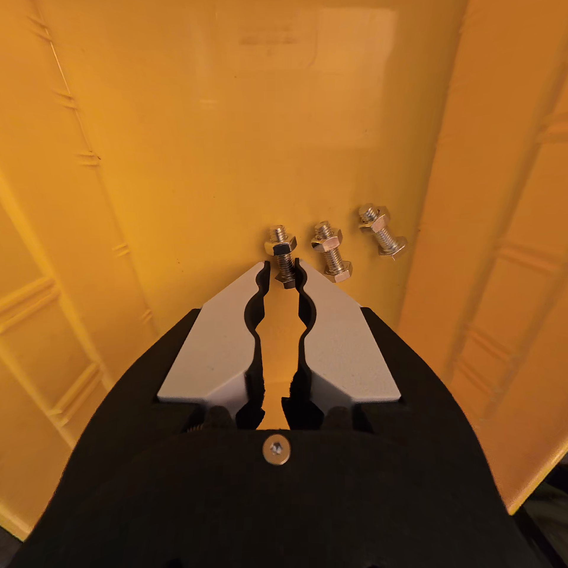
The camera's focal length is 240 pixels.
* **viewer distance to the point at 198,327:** 8.7 cm
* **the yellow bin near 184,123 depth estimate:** 11.8 cm
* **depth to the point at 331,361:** 7.4 cm
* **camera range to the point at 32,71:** 9.1 cm
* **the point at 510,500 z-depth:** 12.4 cm
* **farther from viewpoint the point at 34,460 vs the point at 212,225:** The point at 212,225
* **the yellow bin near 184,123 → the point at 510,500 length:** 25.4 cm
